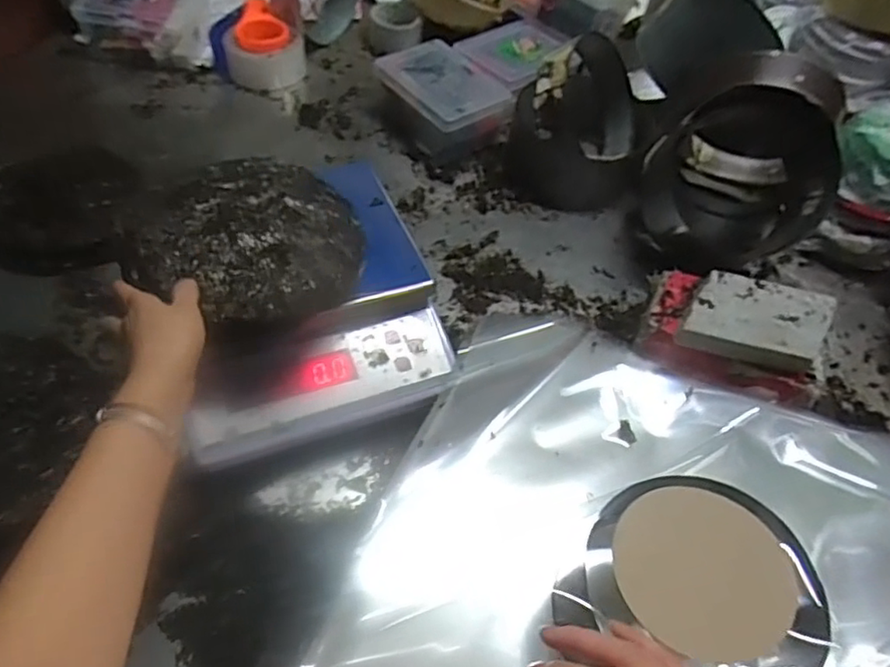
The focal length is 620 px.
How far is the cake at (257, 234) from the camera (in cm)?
57.7
